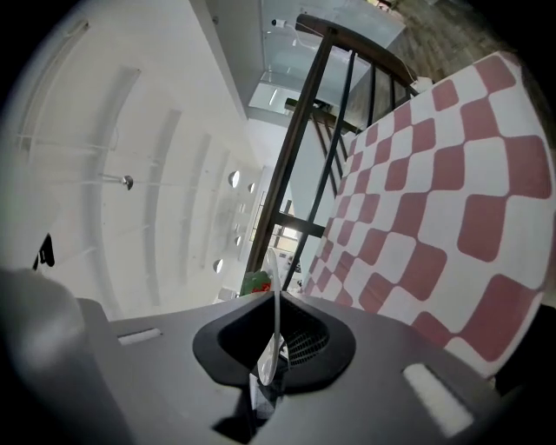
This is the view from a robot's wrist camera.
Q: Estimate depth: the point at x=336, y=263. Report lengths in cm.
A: 38.9 cm
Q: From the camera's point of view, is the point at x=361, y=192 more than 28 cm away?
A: yep
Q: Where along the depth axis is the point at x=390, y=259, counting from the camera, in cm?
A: 20.9 cm
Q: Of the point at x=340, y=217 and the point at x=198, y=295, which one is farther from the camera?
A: the point at x=198, y=295
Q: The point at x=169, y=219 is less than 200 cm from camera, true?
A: nope
